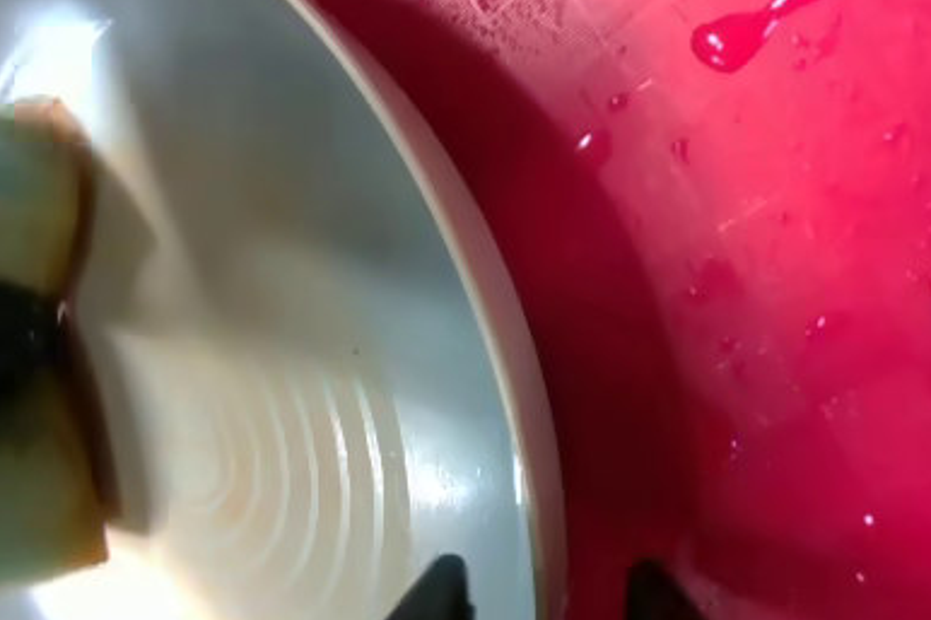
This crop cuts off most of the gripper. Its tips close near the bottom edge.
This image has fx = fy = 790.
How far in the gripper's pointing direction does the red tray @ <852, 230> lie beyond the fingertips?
Approx. 11 mm.
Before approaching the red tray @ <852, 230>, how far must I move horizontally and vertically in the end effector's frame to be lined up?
Right 34 mm and up 42 mm.
